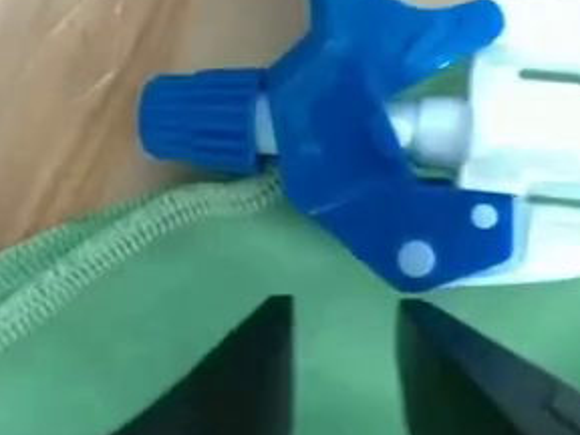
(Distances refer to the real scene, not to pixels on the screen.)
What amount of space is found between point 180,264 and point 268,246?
0.017m

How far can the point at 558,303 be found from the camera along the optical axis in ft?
0.513

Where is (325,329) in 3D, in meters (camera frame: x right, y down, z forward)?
(0.007, 0.022, 0.129)

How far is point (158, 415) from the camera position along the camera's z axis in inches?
2.58

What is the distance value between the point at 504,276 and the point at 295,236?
0.038 meters

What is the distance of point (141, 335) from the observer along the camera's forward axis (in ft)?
0.386

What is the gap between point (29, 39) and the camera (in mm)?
108

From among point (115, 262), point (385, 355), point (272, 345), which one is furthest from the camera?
point (385, 355)

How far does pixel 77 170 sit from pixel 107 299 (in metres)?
0.024

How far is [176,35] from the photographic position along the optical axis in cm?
11.6

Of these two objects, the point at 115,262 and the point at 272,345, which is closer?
the point at 272,345

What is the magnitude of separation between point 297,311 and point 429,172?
0.133 ft

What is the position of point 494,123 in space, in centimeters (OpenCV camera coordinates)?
(3.1, -1.4, 9.7)

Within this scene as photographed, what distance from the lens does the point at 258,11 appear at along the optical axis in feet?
0.394

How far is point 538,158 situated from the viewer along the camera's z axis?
9.8 centimetres

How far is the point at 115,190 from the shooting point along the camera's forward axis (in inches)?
4.73

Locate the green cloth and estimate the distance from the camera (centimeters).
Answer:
[127,327], 11.7 centimeters

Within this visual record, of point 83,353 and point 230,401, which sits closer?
point 230,401
